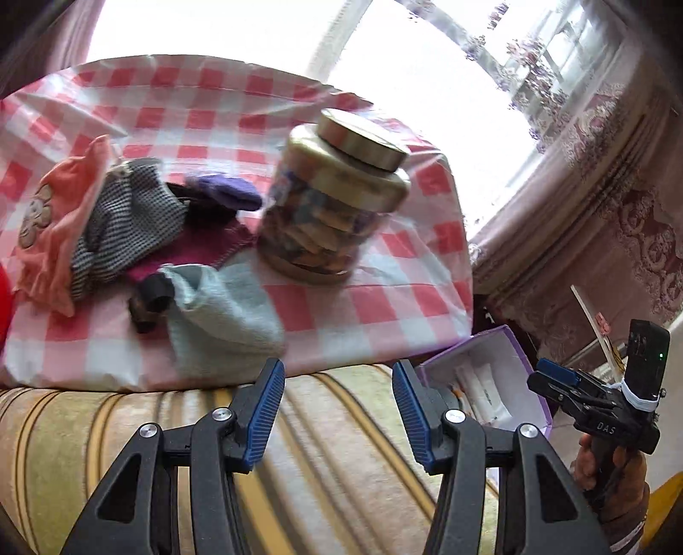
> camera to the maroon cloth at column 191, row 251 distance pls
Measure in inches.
9.3in
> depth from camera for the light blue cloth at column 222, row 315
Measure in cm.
16.2cm
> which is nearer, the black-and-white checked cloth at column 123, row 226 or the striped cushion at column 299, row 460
the striped cushion
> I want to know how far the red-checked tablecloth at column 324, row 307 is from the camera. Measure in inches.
11.1in
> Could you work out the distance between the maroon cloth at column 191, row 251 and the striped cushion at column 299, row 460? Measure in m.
0.217m
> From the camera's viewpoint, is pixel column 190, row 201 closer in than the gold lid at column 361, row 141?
no
